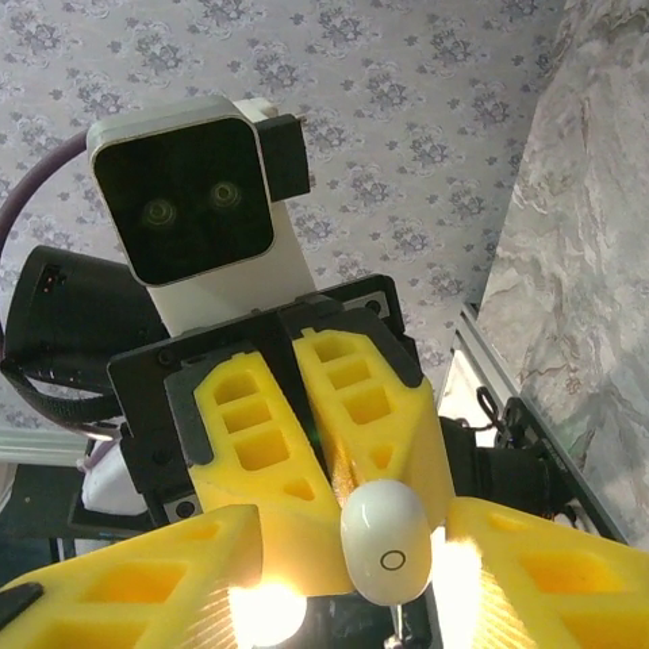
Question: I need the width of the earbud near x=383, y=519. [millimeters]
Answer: Approximately 14 mm.

